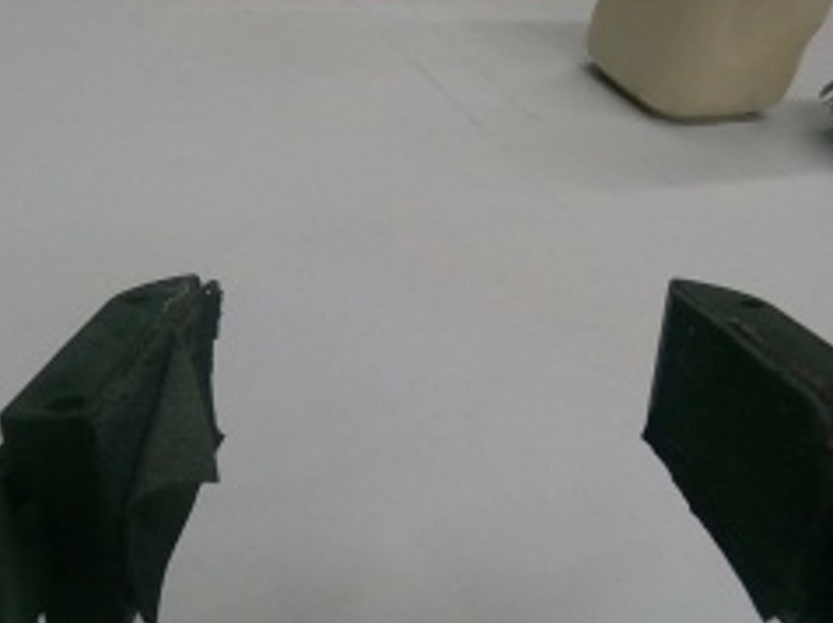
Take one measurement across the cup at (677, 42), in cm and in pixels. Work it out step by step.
True span ≈ 9.7 cm
Edge pixels: (589, 42), (810, 42)
Apparent span = 810 − 589 = 221 px
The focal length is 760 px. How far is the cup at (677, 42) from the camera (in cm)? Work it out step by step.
Distance = focal length × true span / apparent span = 760 × 9.7 / 221 = 33.4 cm
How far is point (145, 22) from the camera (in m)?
0.353
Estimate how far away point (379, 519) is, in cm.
17.0
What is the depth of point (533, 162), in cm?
30.3
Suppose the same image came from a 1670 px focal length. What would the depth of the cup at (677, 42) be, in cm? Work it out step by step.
Distance = focal length × true span / apparent span = 1670 × 9.7 / 221 = 73.3 cm
